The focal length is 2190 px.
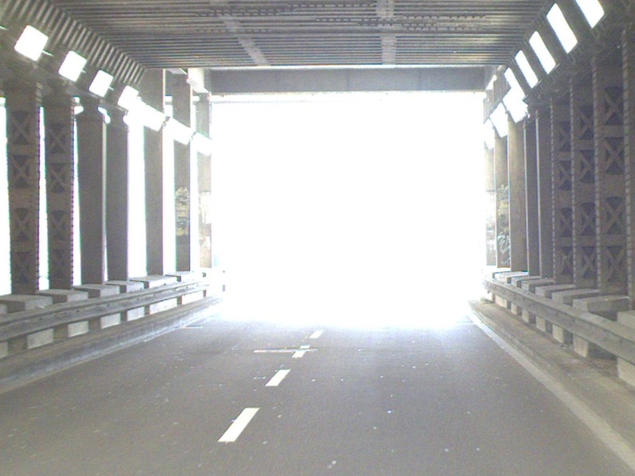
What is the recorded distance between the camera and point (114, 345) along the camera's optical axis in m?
30.5

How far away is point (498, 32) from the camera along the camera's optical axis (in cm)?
3426

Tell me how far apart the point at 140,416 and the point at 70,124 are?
15.6m

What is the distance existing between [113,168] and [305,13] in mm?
6945

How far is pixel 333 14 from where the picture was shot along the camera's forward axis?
31562 millimetres

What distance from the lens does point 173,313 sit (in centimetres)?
4098

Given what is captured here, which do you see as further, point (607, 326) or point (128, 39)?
point (128, 39)

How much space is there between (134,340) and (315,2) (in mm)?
6143

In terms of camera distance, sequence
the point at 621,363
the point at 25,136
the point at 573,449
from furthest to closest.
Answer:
the point at 25,136 → the point at 621,363 → the point at 573,449

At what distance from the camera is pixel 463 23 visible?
32764mm

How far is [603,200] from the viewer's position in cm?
2997

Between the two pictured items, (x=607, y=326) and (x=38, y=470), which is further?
(x=607, y=326)

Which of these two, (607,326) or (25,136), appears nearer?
(607,326)

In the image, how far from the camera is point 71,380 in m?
24.2

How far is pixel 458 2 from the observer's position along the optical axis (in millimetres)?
29994

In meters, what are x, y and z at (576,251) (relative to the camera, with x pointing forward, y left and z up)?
(33.53, -3.97, -0.20)

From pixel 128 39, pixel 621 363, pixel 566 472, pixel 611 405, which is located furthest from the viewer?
pixel 128 39

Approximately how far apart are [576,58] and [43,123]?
24.7 feet

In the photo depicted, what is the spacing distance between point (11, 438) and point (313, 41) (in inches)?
785

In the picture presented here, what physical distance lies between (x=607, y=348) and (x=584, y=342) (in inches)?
136

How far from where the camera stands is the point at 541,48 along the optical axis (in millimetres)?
34642

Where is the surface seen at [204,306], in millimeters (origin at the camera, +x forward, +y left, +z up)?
(45568, 2337, -1419)

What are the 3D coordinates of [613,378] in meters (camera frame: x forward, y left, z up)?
(20.63, -2.80, -1.32)
